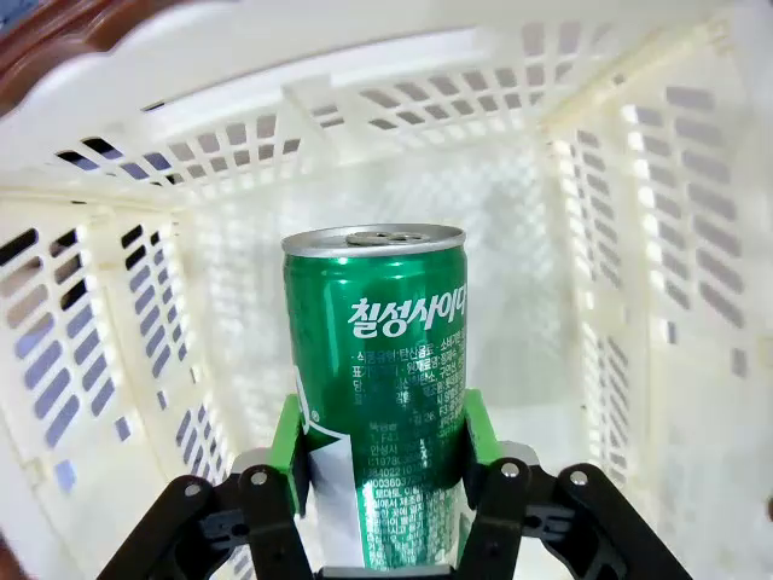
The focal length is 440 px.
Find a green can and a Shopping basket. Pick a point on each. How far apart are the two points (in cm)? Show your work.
Green can: pixel (377, 351), depth ~ 10.4 cm
Shopping basket: pixel (145, 181), depth ~ 17.0 cm
Offset in the image plane ~ 12.2 cm
Depth offset = 17.0 - 10.4 = 6.6 cm
Distance = sqrt(offset in the image plane**2 + depth offset**2) = sqrt(12.2**2 + 6.6**2) = 13.9 cm
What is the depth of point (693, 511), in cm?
13.2
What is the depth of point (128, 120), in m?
0.098
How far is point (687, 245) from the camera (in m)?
0.128
